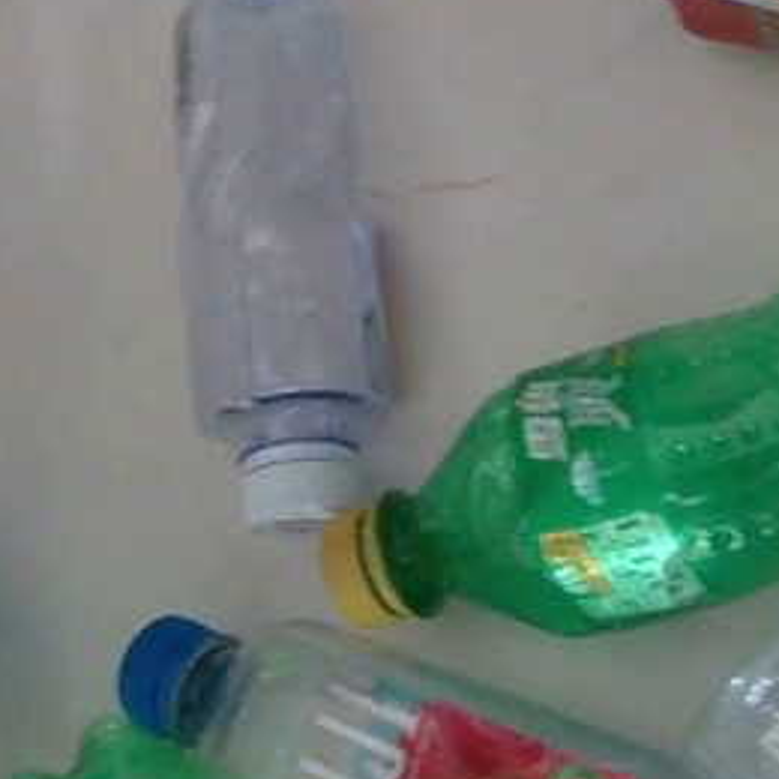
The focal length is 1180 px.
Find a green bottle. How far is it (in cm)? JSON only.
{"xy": [714, 447], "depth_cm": 23.4}
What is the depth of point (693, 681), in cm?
27.4
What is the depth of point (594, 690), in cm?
28.5
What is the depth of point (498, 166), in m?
0.355
